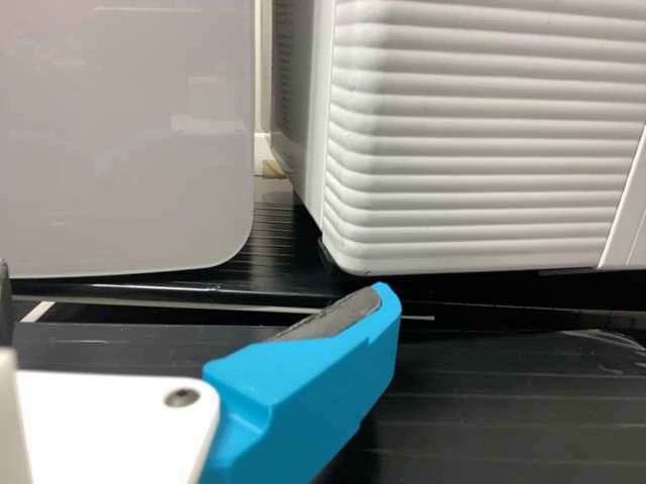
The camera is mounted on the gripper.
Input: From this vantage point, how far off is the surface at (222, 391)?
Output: About 0.085 meters.
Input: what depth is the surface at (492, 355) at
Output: About 0.264 meters.
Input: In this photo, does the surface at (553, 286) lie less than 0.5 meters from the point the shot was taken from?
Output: Yes.
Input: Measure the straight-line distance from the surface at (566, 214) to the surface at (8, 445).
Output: About 0.265 meters.
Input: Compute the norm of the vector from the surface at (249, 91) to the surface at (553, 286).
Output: About 0.243 meters.
